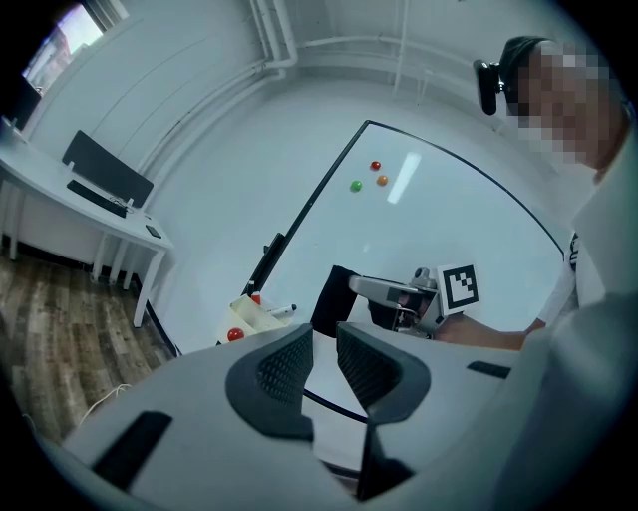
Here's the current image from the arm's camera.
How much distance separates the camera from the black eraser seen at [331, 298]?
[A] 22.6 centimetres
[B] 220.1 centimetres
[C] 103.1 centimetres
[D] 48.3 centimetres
A
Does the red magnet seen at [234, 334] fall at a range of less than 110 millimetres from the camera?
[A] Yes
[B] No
B
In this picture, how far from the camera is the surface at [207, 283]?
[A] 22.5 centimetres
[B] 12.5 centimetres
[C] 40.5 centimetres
C
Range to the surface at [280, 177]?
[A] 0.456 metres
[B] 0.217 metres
A
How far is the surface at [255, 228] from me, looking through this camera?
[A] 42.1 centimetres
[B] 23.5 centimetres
A
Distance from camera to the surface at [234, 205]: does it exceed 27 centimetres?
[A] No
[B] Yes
B
